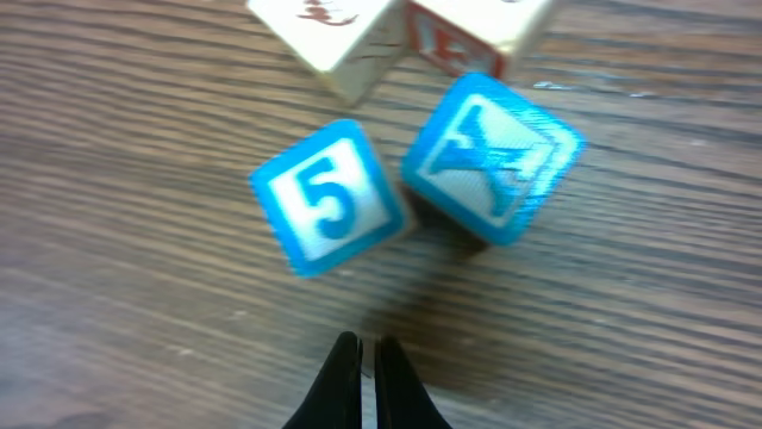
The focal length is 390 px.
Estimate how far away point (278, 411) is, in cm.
12.4
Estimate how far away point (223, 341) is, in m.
0.129
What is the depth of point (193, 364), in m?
0.131
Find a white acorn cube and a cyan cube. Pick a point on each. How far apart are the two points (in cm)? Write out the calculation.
White acorn cube: pixel (345, 35), depth ≈ 9.4 cm
Cyan cube: pixel (495, 149), depth ≈ 8.6 cm
Difference in the image plane ≈ 4.5 cm
Depth difference = 9.4 − 8.6 = 0.8 cm
Straight-line distance = √(difference in the image plane² + depth difference²) = √(4.5² + 0.8²) = 4.6 cm
